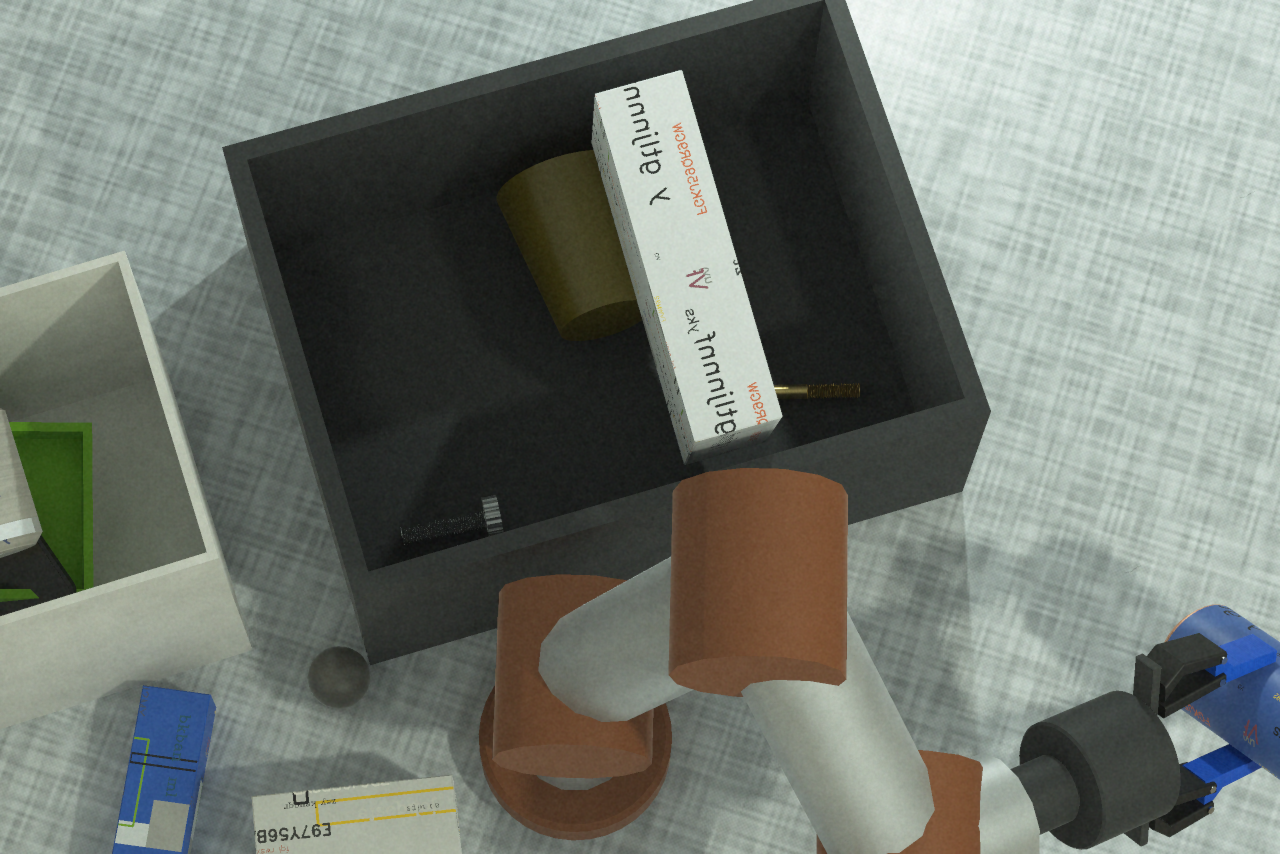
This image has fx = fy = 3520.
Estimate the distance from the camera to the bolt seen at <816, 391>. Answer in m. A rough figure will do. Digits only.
2.3

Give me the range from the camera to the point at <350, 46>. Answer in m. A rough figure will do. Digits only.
2.4

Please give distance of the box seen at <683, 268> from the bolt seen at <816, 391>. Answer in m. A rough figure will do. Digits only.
0.2

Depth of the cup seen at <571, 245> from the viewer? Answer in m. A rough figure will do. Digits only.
2.3

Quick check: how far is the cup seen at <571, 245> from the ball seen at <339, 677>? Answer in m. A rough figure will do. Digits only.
0.3

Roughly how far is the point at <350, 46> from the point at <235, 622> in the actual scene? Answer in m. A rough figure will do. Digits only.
0.4

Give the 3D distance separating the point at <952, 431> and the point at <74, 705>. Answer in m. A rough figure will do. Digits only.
0.6

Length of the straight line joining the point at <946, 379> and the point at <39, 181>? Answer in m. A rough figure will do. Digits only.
0.6

